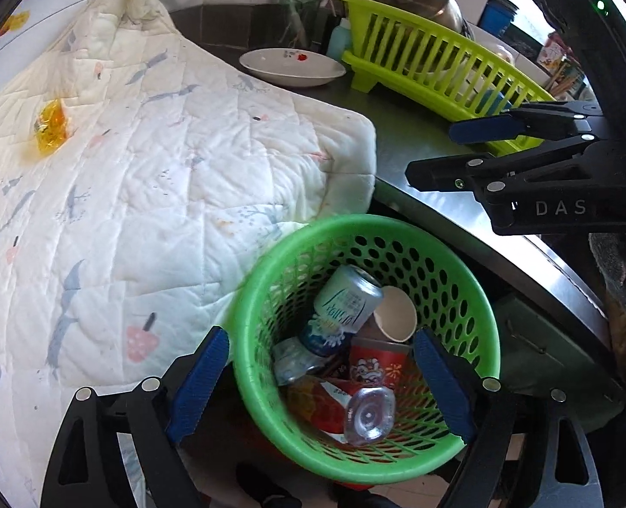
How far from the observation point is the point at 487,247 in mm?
266

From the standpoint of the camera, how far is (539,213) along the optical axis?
0.07m

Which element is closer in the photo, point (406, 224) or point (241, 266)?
point (241, 266)

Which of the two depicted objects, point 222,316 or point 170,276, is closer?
point 170,276

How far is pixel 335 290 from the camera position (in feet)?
0.97

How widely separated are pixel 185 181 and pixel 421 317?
0.33 m

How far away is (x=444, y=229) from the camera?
281 mm

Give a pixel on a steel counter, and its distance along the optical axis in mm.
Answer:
(444, 205), 282 mm

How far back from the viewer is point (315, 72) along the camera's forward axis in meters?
0.41

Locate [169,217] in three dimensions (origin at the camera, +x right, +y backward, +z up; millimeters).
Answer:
(-118, -194, 30)

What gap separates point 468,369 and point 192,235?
0.640 ft

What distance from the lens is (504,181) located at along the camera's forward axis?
0.08 metres

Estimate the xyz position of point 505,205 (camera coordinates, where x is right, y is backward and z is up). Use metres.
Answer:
(0.069, -0.076, 0.018)

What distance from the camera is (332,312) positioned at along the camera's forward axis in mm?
292

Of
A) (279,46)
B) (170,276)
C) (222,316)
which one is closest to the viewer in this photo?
(170,276)

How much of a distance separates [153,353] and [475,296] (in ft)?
1.04

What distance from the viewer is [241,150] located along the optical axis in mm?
248

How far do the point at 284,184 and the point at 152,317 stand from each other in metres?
0.16

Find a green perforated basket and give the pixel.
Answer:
(365, 338)
